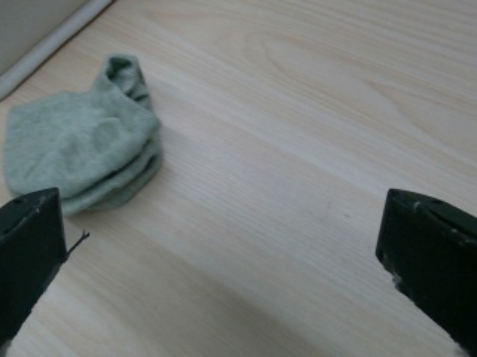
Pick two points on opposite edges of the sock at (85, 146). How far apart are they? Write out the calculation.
Physical size ≈ 7.6 cm
Edges: (8, 187), (153, 110)
Size in the image = √((153 - 8)² + (187 - 110)²) = 164 px
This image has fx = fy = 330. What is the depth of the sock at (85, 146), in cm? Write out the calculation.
Distance from the camera = focal length × physical size / size in the image = 330 × 7.6 / 164 = 15.3 cm
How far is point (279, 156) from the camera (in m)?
0.18
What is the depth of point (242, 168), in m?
0.18
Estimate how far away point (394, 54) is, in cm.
20.5
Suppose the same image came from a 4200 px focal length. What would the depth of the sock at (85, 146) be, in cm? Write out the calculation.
Distance from the camera = focal length × physical size / size in the image = 4200 × 7.6 / 164 = 194.6 cm
